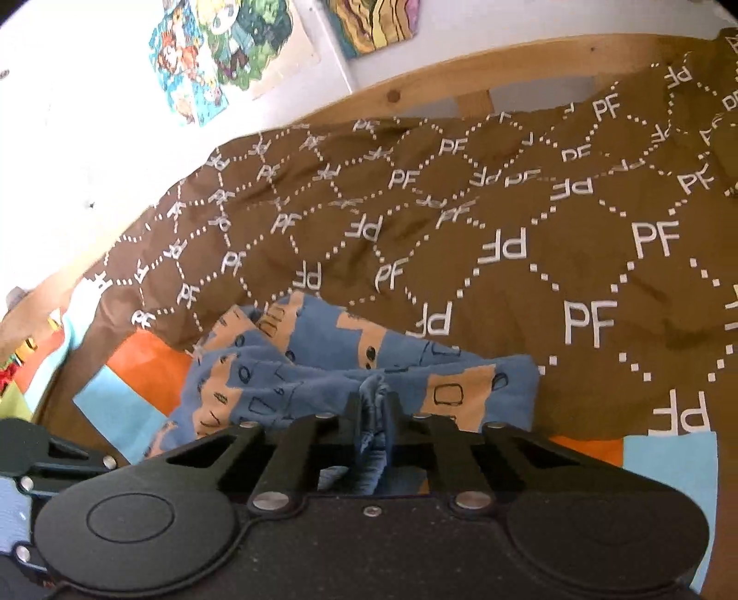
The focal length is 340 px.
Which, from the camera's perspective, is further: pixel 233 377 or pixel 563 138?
pixel 563 138

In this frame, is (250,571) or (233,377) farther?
(233,377)

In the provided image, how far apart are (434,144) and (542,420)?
33.6cm

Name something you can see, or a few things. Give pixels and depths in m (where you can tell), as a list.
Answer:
- wooden bed rail (461, 69): 0.348 m
- pants (323, 365)

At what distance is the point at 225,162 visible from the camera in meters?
0.45

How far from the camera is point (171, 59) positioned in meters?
0.58

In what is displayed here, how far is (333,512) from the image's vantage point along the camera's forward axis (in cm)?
5.3

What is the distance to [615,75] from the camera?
24.7 cm

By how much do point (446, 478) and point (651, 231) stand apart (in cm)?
18.7

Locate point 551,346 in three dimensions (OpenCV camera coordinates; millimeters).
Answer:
(94, 15, 164)

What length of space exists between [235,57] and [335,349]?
686 millimetres

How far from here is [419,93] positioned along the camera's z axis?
39.6cm

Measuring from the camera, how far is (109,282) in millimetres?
351

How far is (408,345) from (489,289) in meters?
0.06

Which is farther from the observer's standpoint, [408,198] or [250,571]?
[408,198]

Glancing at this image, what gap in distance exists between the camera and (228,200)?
0.41 meters

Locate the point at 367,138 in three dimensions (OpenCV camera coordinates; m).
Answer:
(-0.007, -0.235, 0.407)

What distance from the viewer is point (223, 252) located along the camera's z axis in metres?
0.37
